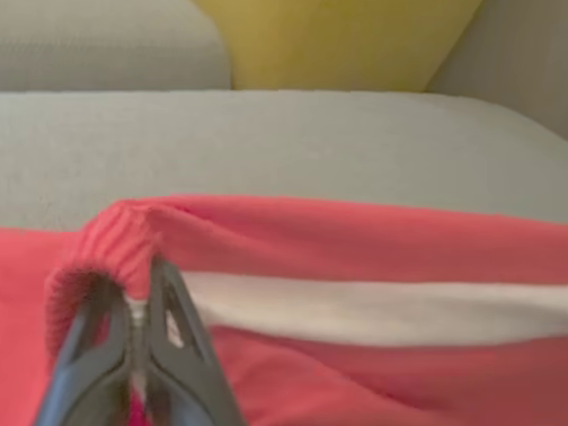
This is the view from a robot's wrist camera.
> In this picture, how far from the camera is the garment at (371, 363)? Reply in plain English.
The depth is 5.5 inches.
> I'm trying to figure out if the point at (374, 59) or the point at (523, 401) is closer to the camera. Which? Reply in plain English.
The point at (523, 401) is in front.
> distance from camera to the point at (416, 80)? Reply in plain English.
Looks like 34.1 inches.
